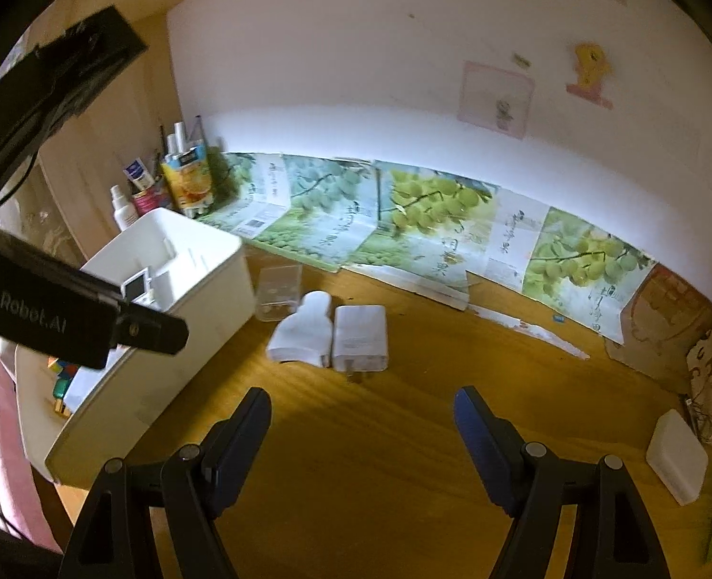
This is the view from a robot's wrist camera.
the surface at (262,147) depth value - 0.408 m.
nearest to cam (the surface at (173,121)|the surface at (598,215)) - The surface at (598,215).
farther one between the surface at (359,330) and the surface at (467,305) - The surface at (467,305).
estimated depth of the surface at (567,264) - 0.287 m.
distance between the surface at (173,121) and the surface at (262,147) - 0.237 m.
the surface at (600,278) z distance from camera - 0.264 m.
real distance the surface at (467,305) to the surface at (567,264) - 0.143 m.
